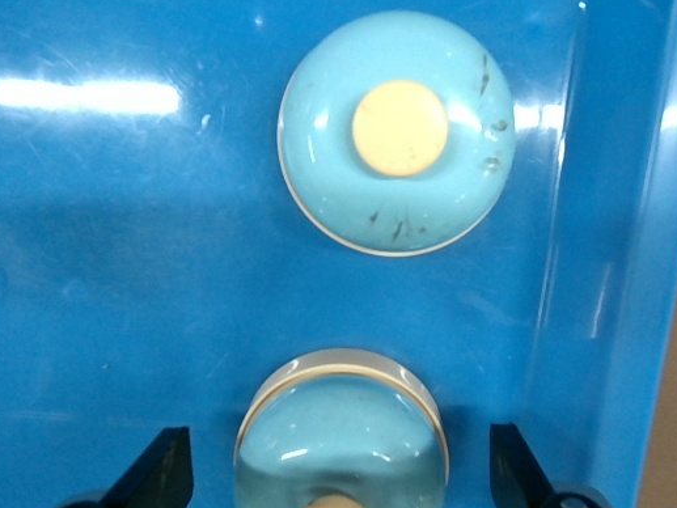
Out of point (493, 51) and point (385, 97), closest to the camera is point (385, 97).
Out of the bell at (396, 149) and point (60, 259), closest to the camera is the bell at (396, 149).
Out of point (104, 142) and point (643, 242), closest to the camera is point (643, 242).
The Euclidean distance from the bell at (396, 149) to point (60, 259) measures 0.113 m.
Point (389, 43) lies at roughly 0.110 m from the camera.
Relative to the camera, point (402, 199) sits at a depth of 0.111 m.
